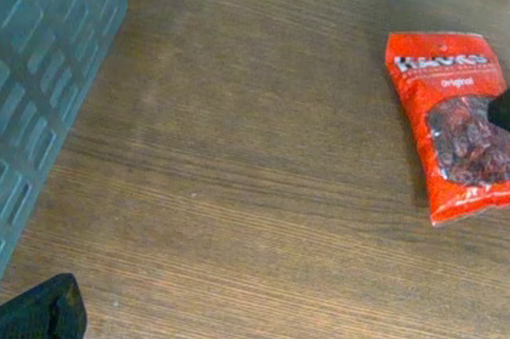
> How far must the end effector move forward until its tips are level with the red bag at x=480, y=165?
0.252 m
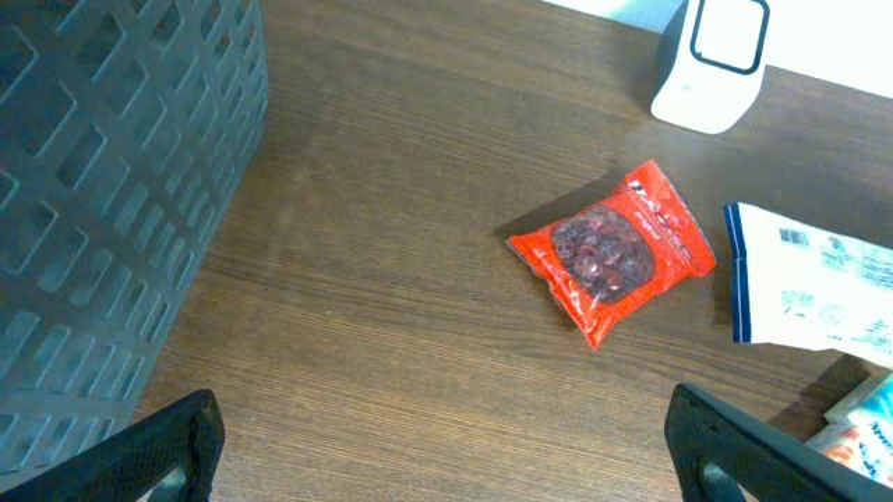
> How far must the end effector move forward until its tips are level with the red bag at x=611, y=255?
0.271 m
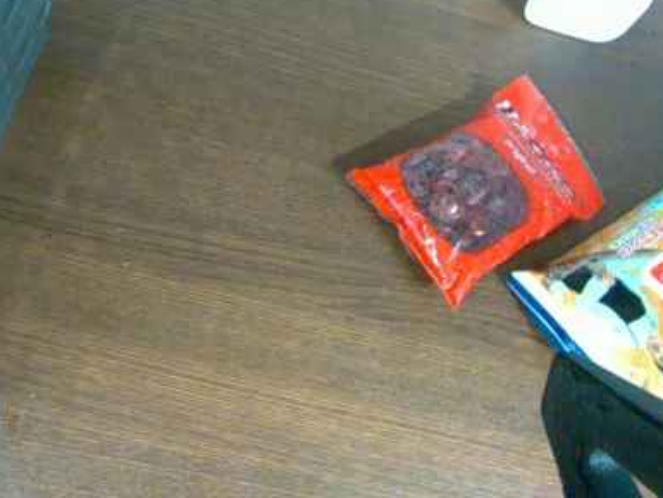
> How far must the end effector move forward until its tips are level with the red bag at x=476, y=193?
0.271 m
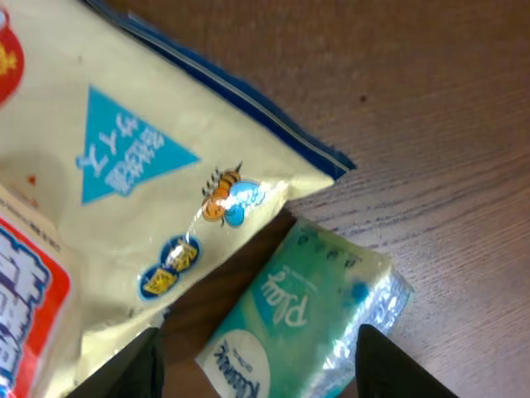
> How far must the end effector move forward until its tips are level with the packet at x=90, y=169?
0.021 m
